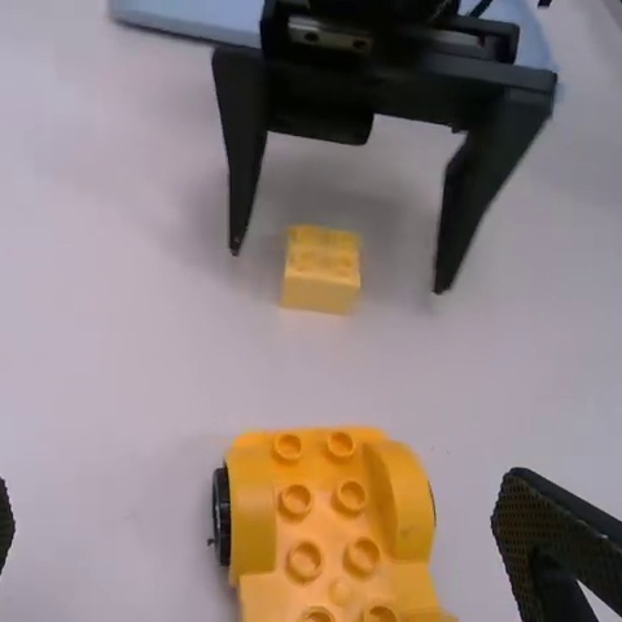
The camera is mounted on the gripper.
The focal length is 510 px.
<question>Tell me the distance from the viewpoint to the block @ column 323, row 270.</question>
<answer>Close to 213 millimetres.</answer>
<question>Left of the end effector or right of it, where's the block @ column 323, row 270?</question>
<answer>Right, as far as I can tell.</answer>
